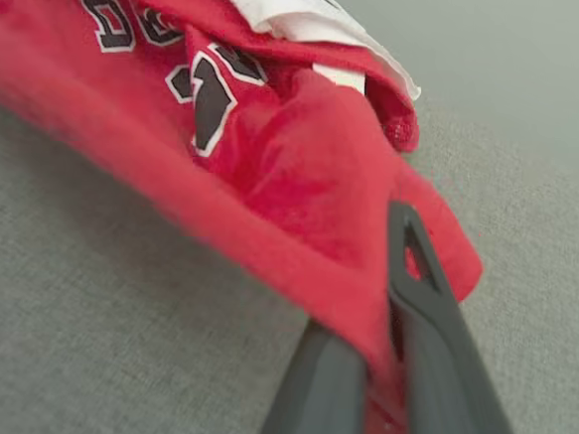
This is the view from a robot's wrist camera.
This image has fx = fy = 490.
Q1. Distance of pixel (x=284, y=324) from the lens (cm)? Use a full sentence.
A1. Pixel (x=284, y=324) has a depth from the camera of 18.7 centimetres.

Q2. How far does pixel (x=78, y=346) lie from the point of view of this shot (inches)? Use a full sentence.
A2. The estimated depth of pixel (x=78, y=346) from the camera is 6.6 inches.

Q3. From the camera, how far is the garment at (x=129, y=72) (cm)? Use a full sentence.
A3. In camera coordinates, the garment at (x=129, y=72) has a depth of 22.1 centimetres.

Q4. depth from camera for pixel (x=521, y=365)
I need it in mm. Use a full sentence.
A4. Seen from the camera, pixel (x=521, y=365) lies at a depth of 202 millimetres.

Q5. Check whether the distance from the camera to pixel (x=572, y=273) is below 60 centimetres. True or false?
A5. True

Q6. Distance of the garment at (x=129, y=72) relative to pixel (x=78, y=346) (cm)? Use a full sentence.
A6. The estimated distance from the garment at (x=129, y=72) to pixel (x=78, y=346) is 11.6 centimetres.

